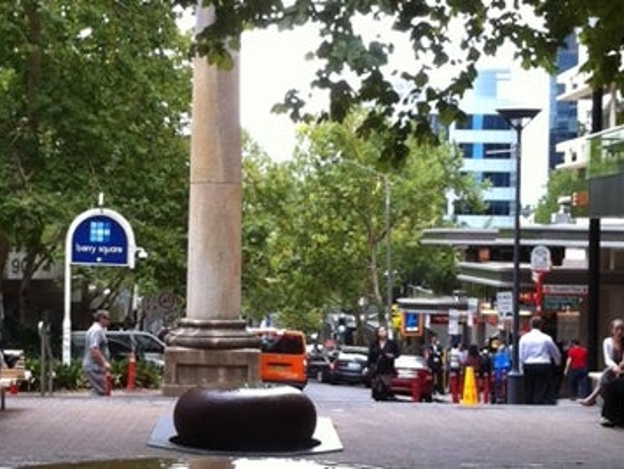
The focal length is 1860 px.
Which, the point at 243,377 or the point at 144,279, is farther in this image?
the point at 144,279

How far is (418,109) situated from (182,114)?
90.5ft

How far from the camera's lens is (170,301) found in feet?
138

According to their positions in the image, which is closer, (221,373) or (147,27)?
(221,373)

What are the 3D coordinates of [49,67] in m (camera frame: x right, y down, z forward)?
(-5.79, -3.69, 40.83)

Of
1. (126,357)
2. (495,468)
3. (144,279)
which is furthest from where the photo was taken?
(144,279)

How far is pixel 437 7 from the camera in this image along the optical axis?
1599 centimetres

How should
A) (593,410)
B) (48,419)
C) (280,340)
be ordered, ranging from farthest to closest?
(280,340)
(593,410)
(48,419)

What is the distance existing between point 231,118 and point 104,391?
5797 mm

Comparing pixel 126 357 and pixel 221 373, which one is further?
pixel 126 357

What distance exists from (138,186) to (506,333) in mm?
11434

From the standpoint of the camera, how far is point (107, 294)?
201ft

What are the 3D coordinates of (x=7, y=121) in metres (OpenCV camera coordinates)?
(-6.84, -2.54, 41.51)

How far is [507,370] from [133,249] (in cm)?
1243

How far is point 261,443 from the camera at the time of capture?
16823mm

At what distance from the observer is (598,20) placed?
54.8 ft

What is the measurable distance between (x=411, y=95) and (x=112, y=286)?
38.9 metres

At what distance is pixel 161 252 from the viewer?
4105 centimetres

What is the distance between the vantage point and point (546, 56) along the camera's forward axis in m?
16.8

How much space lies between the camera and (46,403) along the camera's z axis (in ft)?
81.6

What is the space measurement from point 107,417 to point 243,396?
5372 mm

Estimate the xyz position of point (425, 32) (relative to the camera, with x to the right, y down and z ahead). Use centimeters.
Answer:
(96, -171, 1579)

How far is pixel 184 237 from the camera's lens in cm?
4148
